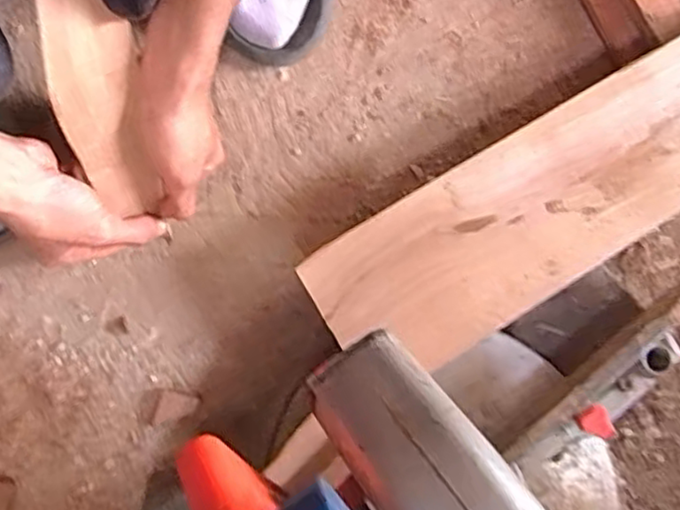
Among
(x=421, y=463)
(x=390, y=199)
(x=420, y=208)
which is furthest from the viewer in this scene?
(x=390, y=199)

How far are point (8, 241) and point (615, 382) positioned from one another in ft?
1.470

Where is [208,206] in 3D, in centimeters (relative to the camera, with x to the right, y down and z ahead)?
(-10.5, -4.0, 53.0)

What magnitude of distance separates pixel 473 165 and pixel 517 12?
0.169 m

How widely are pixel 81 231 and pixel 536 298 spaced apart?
312 millimetres

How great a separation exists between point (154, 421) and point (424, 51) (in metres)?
0.358

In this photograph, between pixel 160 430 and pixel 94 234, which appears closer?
pixel 94 234

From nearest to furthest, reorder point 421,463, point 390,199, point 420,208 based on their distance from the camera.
point 421,463 → point 420,208 → point 390,199

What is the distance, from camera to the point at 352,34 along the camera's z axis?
556 mm

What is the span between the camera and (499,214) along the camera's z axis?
1.594ft

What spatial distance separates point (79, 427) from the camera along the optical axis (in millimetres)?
502

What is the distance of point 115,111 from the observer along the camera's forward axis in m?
0.444

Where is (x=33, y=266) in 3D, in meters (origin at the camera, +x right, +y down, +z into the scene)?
(-0.237, 0.007, 0.518)

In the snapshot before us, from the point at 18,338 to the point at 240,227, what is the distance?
18.3 cm

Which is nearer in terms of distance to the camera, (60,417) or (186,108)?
(186,108)

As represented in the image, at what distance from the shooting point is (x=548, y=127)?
19.63 inches

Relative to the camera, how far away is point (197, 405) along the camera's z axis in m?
0.506

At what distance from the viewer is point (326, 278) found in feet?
1.554

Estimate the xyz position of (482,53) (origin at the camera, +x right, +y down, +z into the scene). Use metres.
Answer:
(0.120, -0.172, 0.553)

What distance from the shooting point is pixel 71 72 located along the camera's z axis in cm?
41.0

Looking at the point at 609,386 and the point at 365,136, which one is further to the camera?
the point at 365,136

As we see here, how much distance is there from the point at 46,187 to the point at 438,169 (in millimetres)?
294

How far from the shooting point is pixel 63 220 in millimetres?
433
